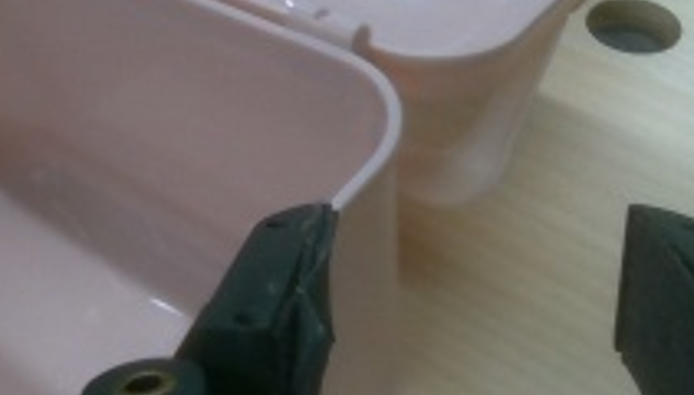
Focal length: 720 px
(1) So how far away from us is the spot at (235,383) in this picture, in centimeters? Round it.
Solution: 7 centimeters
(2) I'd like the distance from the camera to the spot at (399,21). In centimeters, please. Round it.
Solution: 24 centimeters
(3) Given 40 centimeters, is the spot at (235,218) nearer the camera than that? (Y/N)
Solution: Y
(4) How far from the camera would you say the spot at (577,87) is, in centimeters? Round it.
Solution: 34 centimeters
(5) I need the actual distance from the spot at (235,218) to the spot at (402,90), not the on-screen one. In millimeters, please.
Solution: 97 millimeters
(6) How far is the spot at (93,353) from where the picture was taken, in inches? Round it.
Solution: 10 inches
